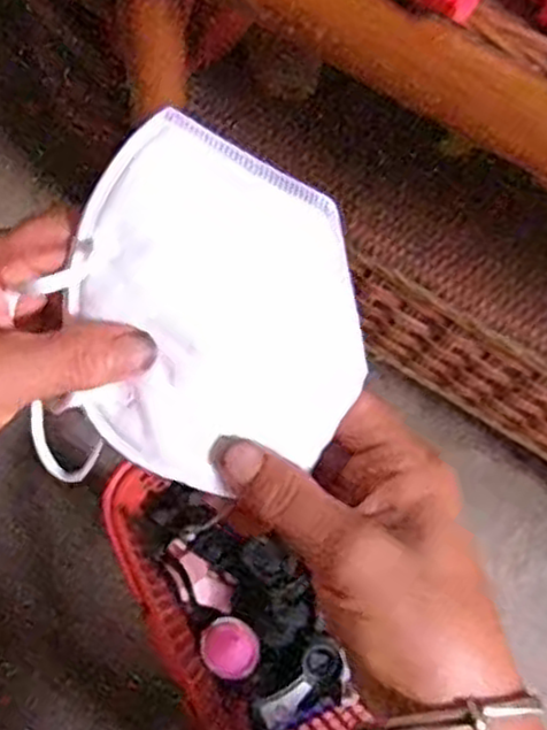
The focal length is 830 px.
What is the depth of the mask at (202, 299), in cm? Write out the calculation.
Opposite edges: (192, 119), (195, 491)
True span: about 13.2 cm
Apparent span = sqrt((195 - 192)^2 + (491 - 119)^2) = 372 px
Distance from the camera = focal length * true span / apparent span = 830 * 13.2 / 372 = 29.5 cm
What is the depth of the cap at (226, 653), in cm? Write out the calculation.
Opposite edges: (229, 617), (229, 681)
True span: about 5.5 cm
Apparent span = 681 - 617 = 64 px
Distance from the camera = focal length * true span / apparent span = 830 * 5.5 / 64 = 71.3 cm
